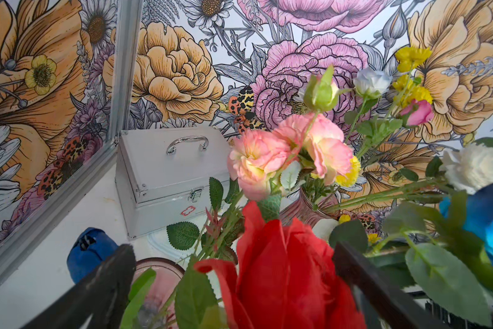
Which direction and how far sideways to align the fingertips with the vase at [300, 210]? (Unit: centimeters) Answer: 15 cm right
Q: how far are the fingertips from the yellow flower at [39, 78]? (Unit: centimeters) Answer: 42 cm
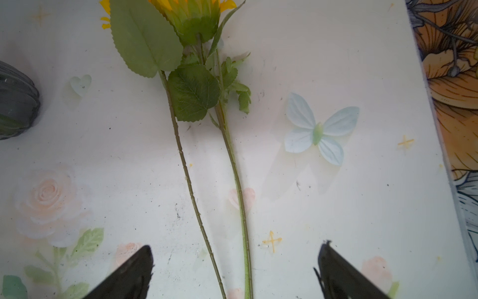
Which direction and how far sideways to align the fingertips with the long stem at [161, 73]? (Unit: centimeters) Answer: 9 cm left
